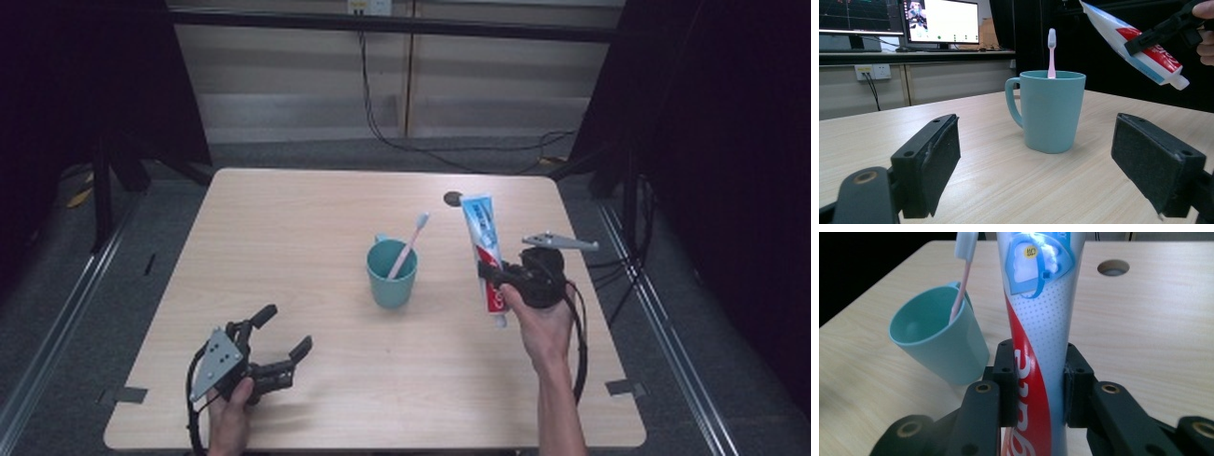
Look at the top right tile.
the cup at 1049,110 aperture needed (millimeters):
110
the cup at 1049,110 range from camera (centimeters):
24.6
